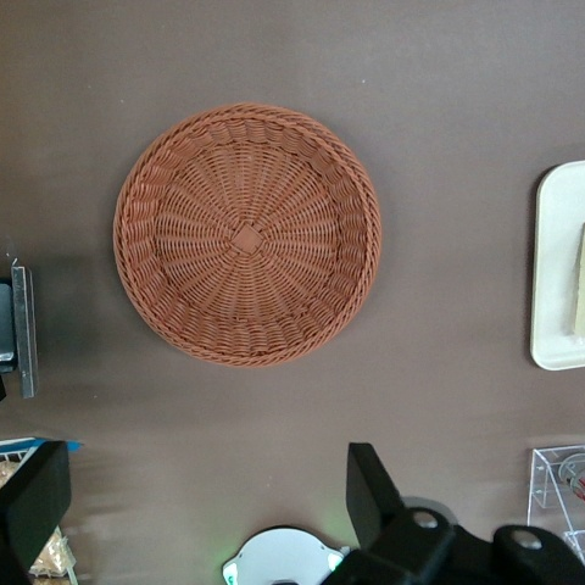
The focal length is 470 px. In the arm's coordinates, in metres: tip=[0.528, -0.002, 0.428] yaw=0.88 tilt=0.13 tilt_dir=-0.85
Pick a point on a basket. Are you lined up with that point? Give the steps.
Basket: pixel (246, 234)
Spot straight below the gripper: (241, 241)
Offset right in the picture: about 0.006 m
Offset up in the picture: about 0.008 m
Picture right, in the arm's axes = (cos(yaw), sin(yaw)) = (cos(0.88), sin(0.88)) = (0.637, 0.771)
Picture up, in the arm's axes = (-sin(yaw), cos(yaw)) = (-0.771, 0.637)
Move = offset right * picture right + offset up * picture up = 0.006 * (0.637, 0.771) + 0.008 * (-0.771, 0.637) = (-0.002, 0.010) m
New position = tip + move = (0.528, -0.002) + (-0.002, 0.010) = (0.526, 0.008) m
Length of the move = sqrt((-0.002)^2 + 0.010^2) = 0.010 m
Lined up (within 0.02 m)? 0.010 < 0.02, so yes
